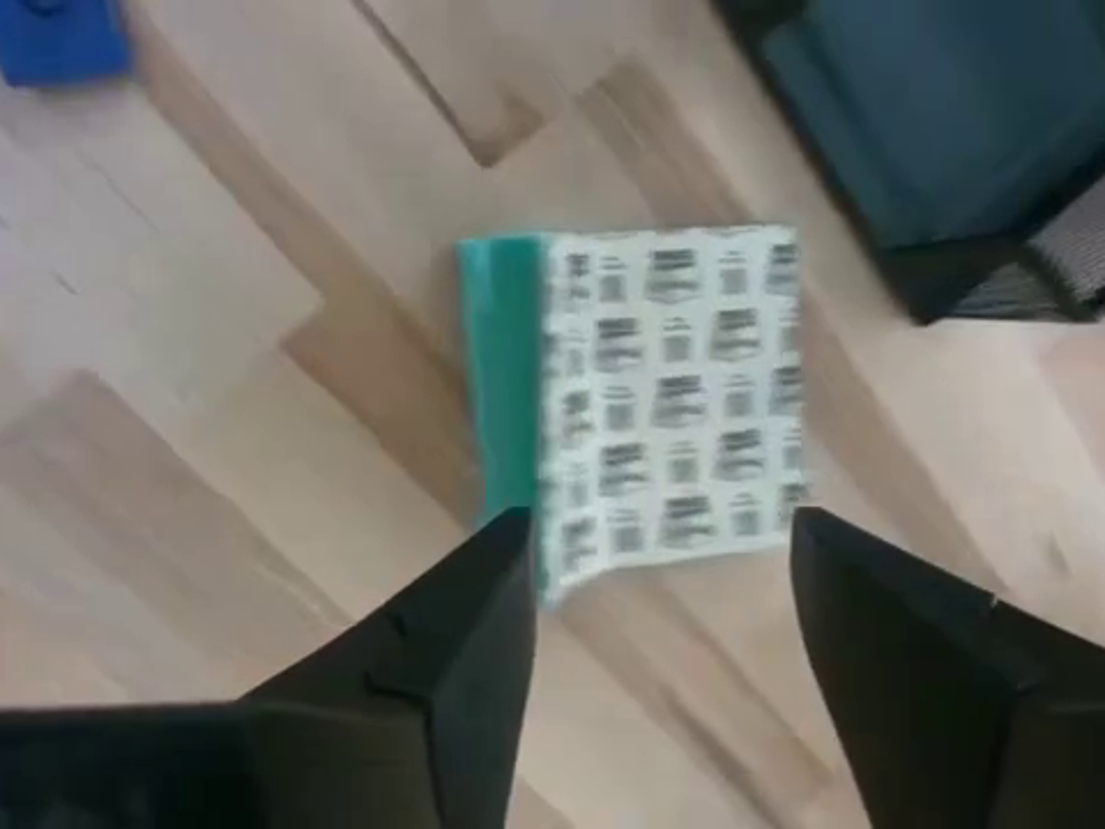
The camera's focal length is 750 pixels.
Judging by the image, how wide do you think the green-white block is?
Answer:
8.2 cm
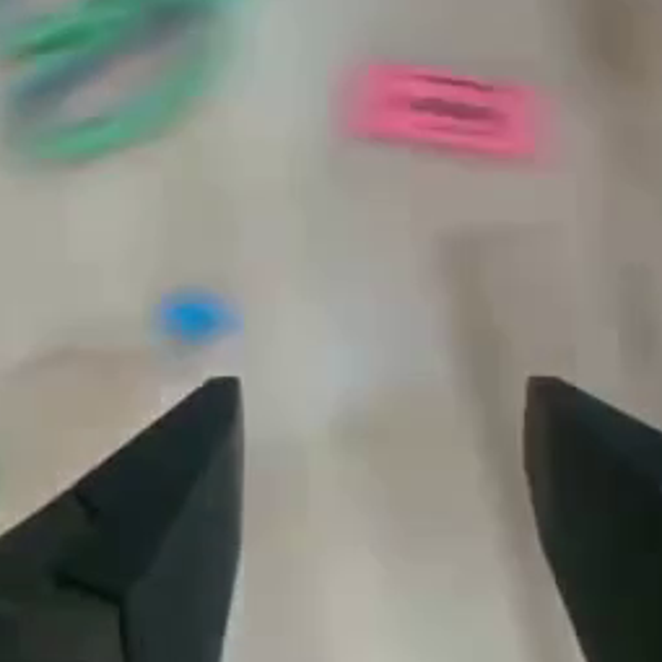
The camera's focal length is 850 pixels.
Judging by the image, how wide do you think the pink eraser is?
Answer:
2.2 cm
